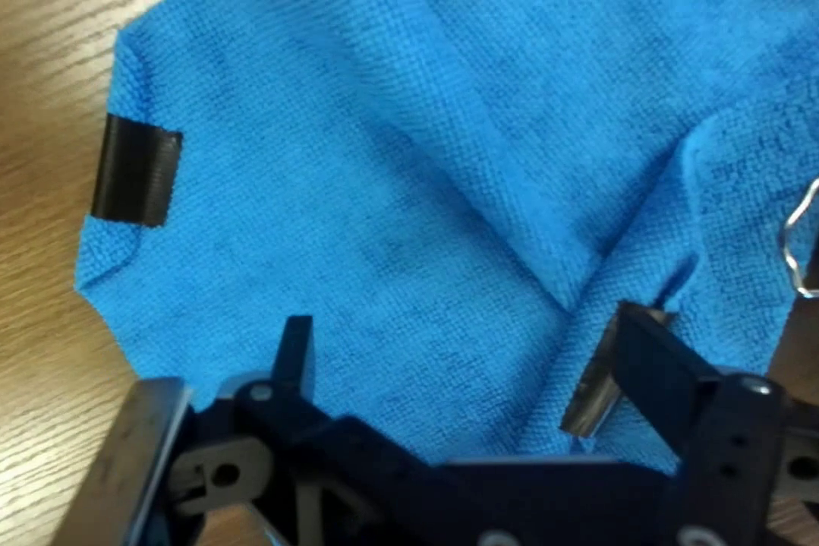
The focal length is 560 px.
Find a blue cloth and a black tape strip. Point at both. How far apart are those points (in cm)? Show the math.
Blue cloth: pixel (476, 168), depth ≈ 17.1 cm
Black tape strip: pixel (142, 146), depth ≈ 17.3 cm
Difference in the image plane ≈ 10.4 cm
Depth difference = 17.3 - 17.1 = 0.2 cm
Distance = sqrt(difference in the image plane^2 + depth difference^2) = sqrt(10.4^2 + 0.2^2) = 10.4 cm
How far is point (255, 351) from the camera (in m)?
0.191
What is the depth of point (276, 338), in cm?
19.0
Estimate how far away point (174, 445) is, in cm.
9.8
